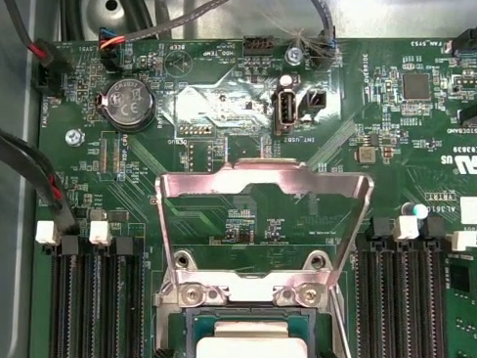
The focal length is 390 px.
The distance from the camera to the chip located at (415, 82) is 17 cm.
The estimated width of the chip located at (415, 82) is 1 cm.
